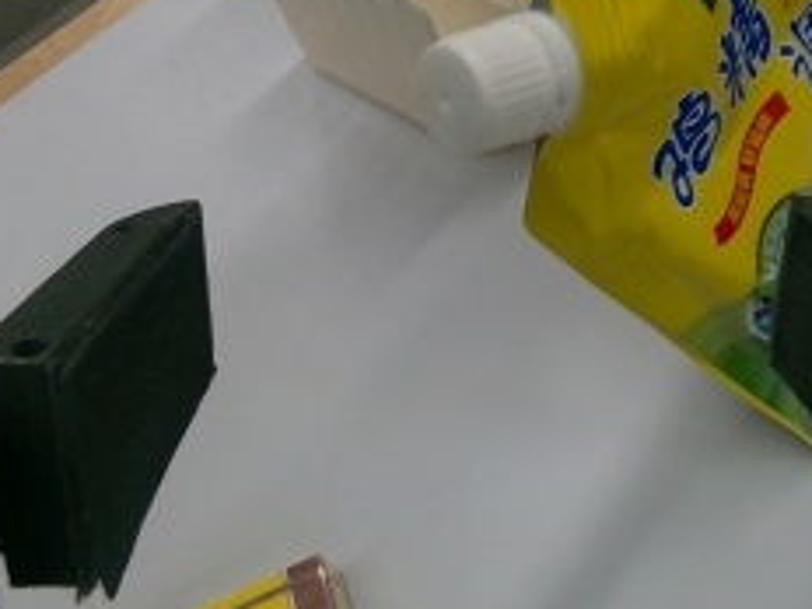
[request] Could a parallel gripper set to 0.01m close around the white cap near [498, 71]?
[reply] No
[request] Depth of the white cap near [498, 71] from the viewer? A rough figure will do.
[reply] About 12cm
